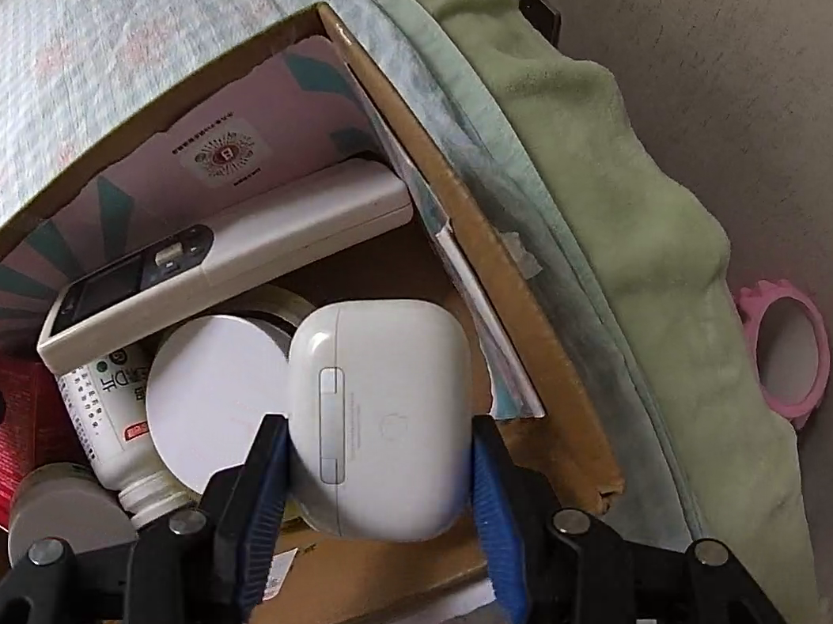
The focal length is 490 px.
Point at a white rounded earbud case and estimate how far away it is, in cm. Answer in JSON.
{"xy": [380, 374], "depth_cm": 10.7}
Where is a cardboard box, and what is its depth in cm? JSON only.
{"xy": [340, 584], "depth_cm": 12.1}
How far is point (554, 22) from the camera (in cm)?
41.9
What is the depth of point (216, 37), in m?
0.263
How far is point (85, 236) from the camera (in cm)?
17.4
